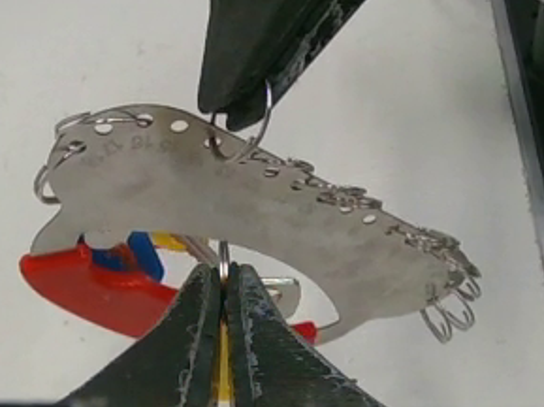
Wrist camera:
Question: Which is further into the scene, point (439,255) or point (25,63)?
Answer: point (25,63)

Question: I want to know how far point (416,345) is from the camera. Round it. Say it as you would aloud.
Answer: forty centimetres

Question: From the camera's viewpoint, is point (388,341) closer in than point (509,93)? Answer yes or no.
Answer: yes

Question: Point (511,76) — depth? Round it. Say it as you would aloud.
Answer: forty-nine centimetres

